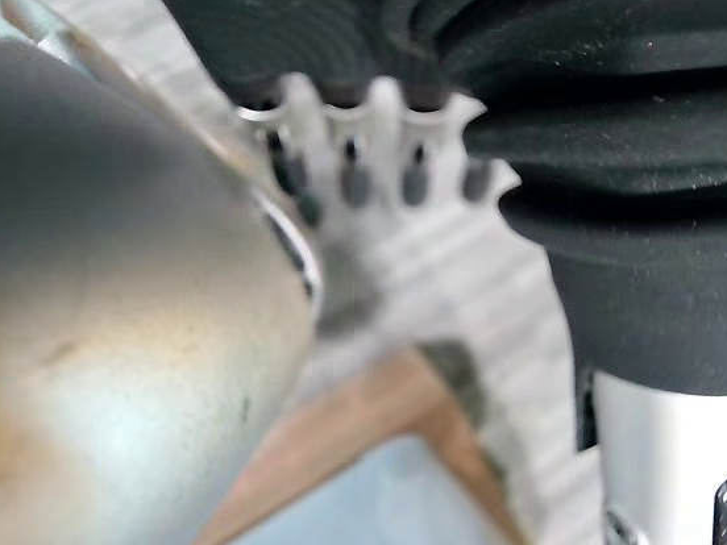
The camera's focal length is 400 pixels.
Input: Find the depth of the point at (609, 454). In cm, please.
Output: The point at (609, 454) appears at a camera distance of 8.2 cm.
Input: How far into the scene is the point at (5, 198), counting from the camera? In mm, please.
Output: The point at (5, 198) appears at a camera distance of 64 mm.
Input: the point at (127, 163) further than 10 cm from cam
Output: No
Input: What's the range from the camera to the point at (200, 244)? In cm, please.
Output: The estimated depth of the point at (200, 244) from the camera is 8.6 cm.
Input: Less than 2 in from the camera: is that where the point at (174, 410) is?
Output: No
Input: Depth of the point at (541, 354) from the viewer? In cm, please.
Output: Seen from the camera, the point at (541, 354) lies at a depth of 69.3 cm.
